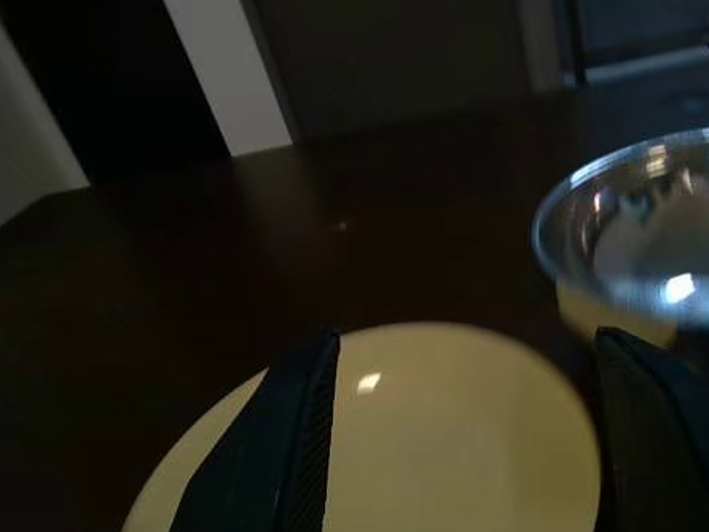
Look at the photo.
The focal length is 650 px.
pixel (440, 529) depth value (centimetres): 25.8
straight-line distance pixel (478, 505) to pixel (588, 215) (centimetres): 14.6
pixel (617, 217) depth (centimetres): 30.6
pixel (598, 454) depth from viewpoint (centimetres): 24.8
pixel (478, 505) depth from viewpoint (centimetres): 26.1
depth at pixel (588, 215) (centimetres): 30.7
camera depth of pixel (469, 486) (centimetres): 27.1
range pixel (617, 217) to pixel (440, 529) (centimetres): 16.7
